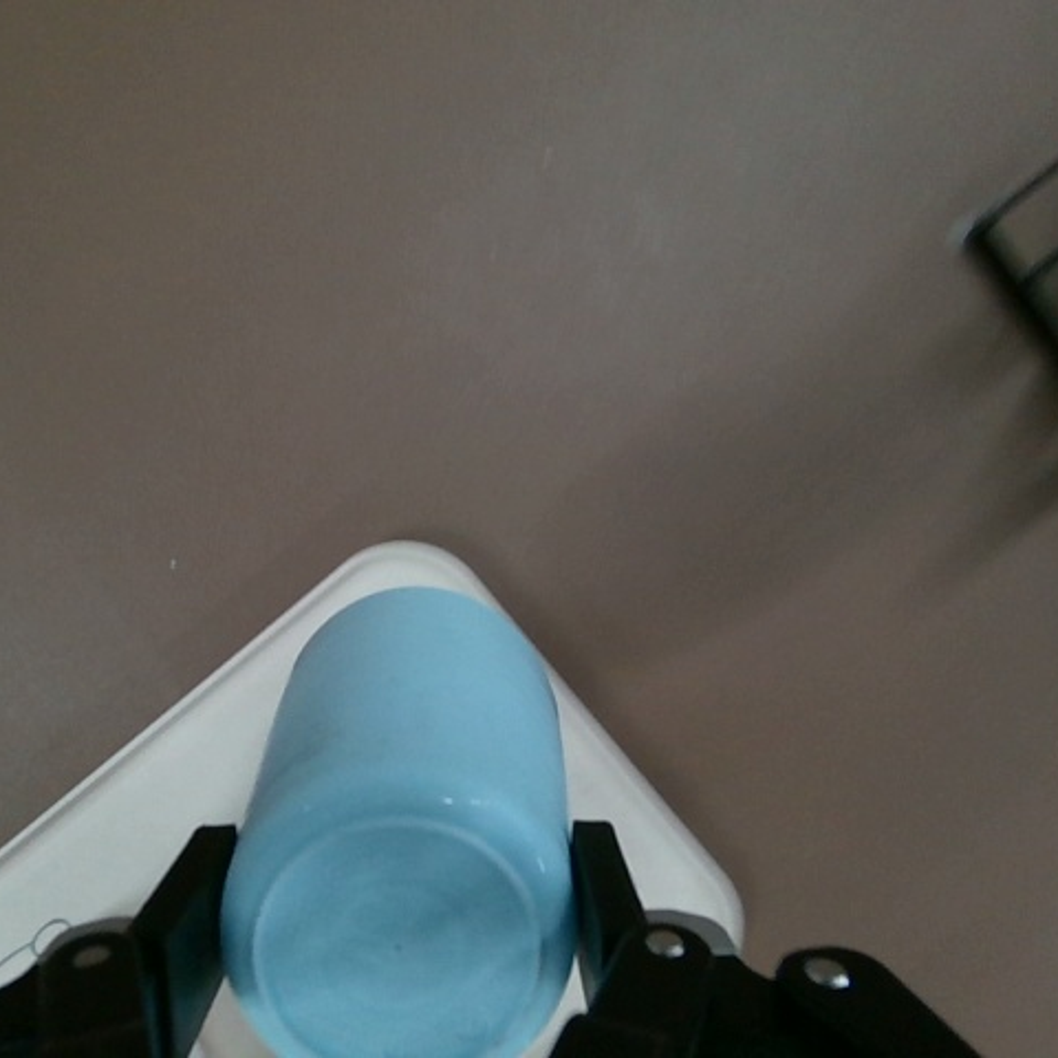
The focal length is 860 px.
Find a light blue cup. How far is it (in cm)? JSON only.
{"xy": [400, 898], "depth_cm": 12.8}
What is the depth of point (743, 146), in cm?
31.9
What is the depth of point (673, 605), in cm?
33.1
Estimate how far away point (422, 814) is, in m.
0.13
